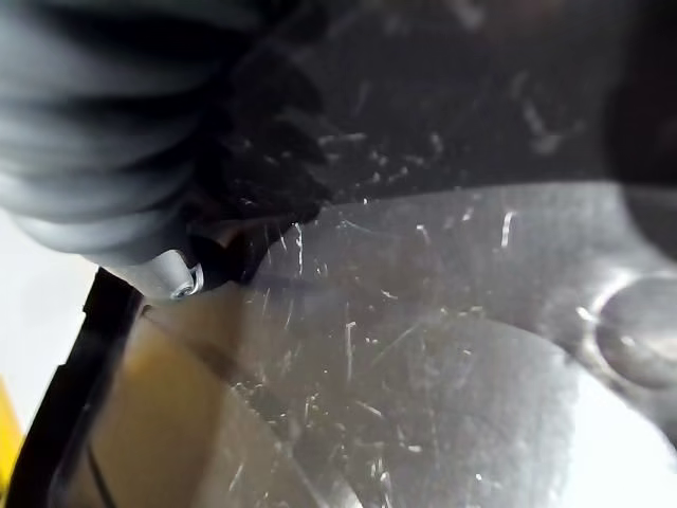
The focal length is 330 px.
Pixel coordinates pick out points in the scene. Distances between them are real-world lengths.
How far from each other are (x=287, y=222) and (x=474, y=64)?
2.58 inches

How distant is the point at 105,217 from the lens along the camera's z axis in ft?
0.225

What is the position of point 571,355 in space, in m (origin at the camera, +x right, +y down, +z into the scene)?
(0.049, 0.017, 0.065)

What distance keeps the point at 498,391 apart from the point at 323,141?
68 millimetres

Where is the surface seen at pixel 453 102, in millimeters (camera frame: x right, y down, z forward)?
(27, -35, 69)

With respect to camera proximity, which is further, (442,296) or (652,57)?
(442,296)

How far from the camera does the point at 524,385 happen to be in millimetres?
68

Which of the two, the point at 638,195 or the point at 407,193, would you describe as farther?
the point at 407,193

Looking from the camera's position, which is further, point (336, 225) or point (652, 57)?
point (336, 225)

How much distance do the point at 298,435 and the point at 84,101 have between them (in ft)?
0.281

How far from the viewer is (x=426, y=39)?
0.199 feet

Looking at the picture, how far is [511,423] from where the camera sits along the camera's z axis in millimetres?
67

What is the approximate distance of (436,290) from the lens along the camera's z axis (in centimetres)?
8.1

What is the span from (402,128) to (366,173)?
0.050ft

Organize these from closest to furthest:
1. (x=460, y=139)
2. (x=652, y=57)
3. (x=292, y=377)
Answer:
(x=652, y=57)
(x=460, y=139)
(x=292, y=377)

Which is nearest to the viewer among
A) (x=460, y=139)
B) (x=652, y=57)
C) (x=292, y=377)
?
(x=652, y=57)

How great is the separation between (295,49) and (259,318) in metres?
0.073

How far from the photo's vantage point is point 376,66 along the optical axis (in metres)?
0.066

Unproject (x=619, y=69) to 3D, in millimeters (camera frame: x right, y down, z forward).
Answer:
(51, -35, 57)

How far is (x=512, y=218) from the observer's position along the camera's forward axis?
3.00 inches

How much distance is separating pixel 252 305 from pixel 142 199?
50 millimetres

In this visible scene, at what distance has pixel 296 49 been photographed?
64 mm

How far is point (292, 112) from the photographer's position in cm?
7.6
